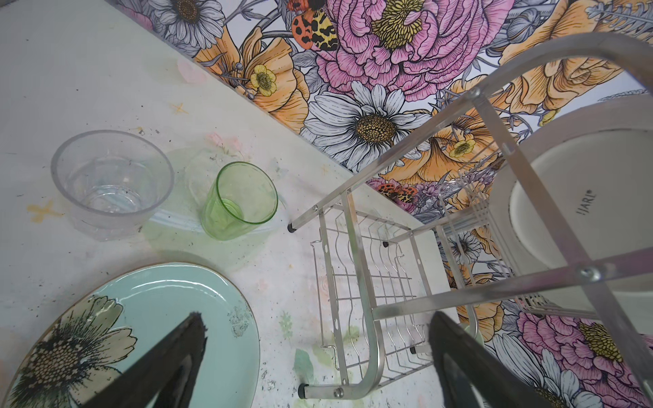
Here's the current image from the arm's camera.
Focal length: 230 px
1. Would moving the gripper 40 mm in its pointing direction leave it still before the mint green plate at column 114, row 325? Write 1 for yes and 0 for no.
1
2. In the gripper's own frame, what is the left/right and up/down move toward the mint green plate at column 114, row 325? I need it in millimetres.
194 left / 115 down
